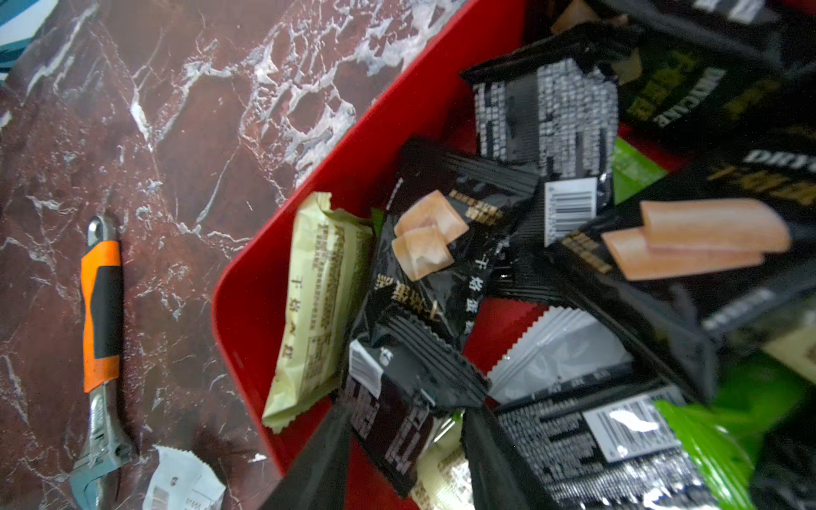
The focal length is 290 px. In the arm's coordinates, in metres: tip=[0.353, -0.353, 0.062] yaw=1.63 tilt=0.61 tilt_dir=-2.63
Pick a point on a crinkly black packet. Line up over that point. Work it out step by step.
Crinkly black packet: pixel (397, 388)
Going straight down, the gripper lands at: (408, 413)
Offset right in the image ≈ -0.002 m
Offset up in the image ≈ 0.009 m
Image right, in the arm's axes = (cos(yaw), sin(yaw)) = (cos(1.63), sin(1.63)) = (-0.059, 0.998)
Image up, in the arm's axes = (-sin(yaw), cos(yaw)) = (-0.998, -0.059)
Move = offset right × image right + offset up × image up = -0.002 × (-0.059, 0.998) + 0.009 × (-0.998, -0.059) = (-0.009, -0.003) m
Goal = tip + move = (0.353, -0.353) + (-0.009, -0.003) = (0.344, -0.356) m
Length of the move = √((-0.009)² + (-0.003)²) = 0.009 m
Lined up before moving (within 0.02 m)? 0.009 < 0.02, so yes
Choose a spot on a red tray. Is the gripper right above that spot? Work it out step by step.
Red tray: pixel (388, 123)
Going straight down, the gripper lands at: (408, 413)
Offset right in the image ≈ -0.005 m
Offset up in the image ≈ 0.092 m
Image right, in the arm's axes = (cos(yaw), sin(yaw)) = (cos(1.63), sin(1.63)) = (-0.059, 0.998)
Image up, in the arm's axes = (-sin(yaw), cos(yaw)) = (-0.998, -0.059)
Move = offset right × image right + offset up × image up = -0.005 × (-0.059, 0.998) + 0.092 × (-0.998, -0.059) = (-0.092, -0.010) m
Goal = tip + move = (0.353, -0.353) + (-0.092, -0.010) = (0.261, -0.363) m
Length of the move = √((-0.092)² + (-0.010)²) = 0.093 m
Lined up (within 0.02 m)? 0.093 ≥ 0.02, so no
